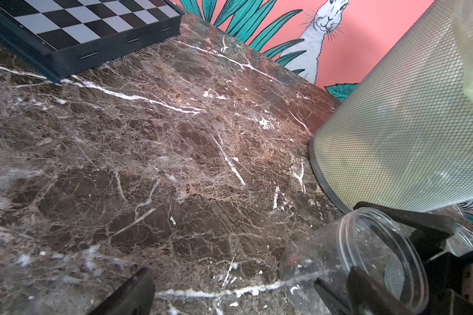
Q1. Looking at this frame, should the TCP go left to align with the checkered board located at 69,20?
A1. yes

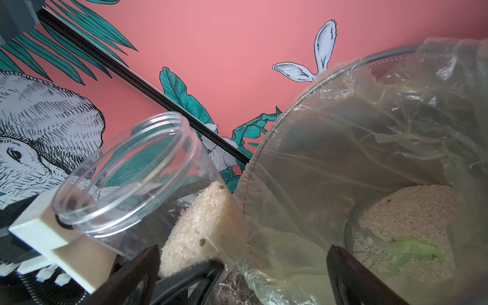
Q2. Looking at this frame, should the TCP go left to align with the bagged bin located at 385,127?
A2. no

